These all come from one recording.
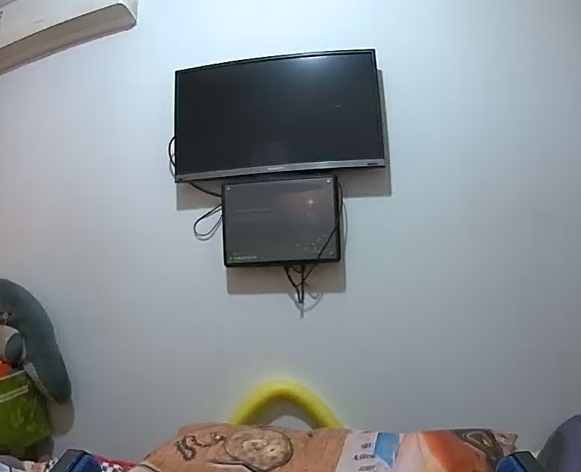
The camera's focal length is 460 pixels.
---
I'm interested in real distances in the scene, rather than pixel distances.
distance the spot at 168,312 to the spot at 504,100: 1.46 metres
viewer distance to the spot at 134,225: 1.68 metres
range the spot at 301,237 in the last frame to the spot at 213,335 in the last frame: 0.48 metres
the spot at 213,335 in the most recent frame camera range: 1.61 metres
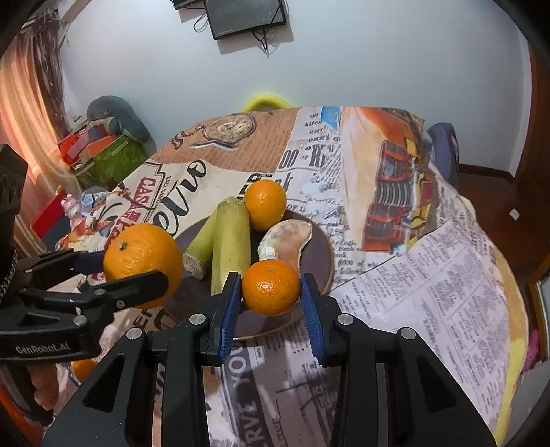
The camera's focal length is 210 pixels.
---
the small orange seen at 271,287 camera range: 0.10 metres
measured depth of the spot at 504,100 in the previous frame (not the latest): 1.53 metres
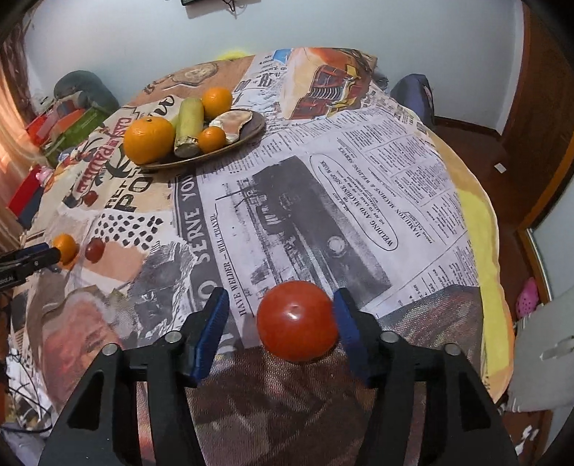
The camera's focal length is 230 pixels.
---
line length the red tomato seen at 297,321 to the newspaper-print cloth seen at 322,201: 0.12 metres
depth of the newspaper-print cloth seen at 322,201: 0.20 metres
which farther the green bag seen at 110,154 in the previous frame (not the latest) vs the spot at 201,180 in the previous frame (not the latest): The green bag seen at 110,154 in the previous frame (not the latest)
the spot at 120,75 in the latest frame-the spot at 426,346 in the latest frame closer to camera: The spot at 426,346 in the latest frame
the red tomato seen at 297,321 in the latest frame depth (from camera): 0.11 metres
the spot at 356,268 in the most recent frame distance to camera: 0.16 metres
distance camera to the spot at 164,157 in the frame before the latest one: 0.45 metres
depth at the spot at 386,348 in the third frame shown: 0.07 metres
